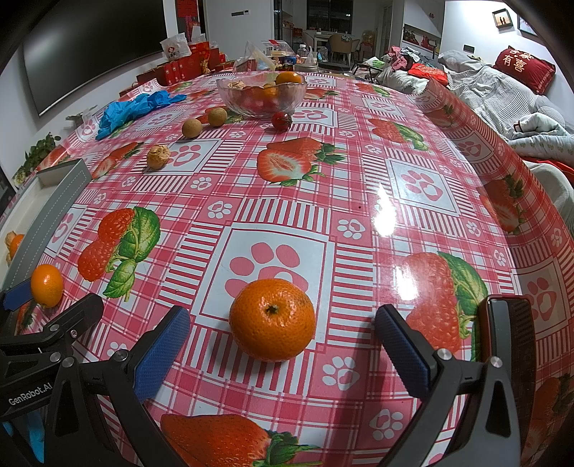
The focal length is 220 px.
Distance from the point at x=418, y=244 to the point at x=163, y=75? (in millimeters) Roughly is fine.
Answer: 2188 mm.
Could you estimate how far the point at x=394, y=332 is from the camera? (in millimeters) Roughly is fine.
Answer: 84 mm.
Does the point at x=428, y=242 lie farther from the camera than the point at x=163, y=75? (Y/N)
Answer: N.
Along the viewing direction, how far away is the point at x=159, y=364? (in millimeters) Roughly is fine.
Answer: 70 mm.
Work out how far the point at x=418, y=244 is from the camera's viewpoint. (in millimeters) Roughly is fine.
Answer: 140 mm.
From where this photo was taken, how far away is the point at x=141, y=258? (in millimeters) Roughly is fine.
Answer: 136 mm.
